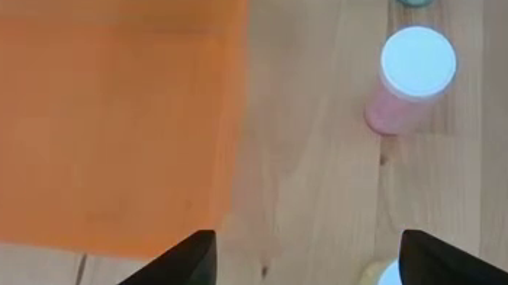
Compute the lateral displacement of the pink bottle at column 418, row 53 from the center of the fingertips. Report lengths in millimeters. 46 mm to the right.
Would you say the orange bin at column 21, row 44 is left or right of the gripper? Left.
how far is the pink bottle at column 418, row 53 in front of gripper along the direction its pointing
Report lengths in millimeters. 77 mm.
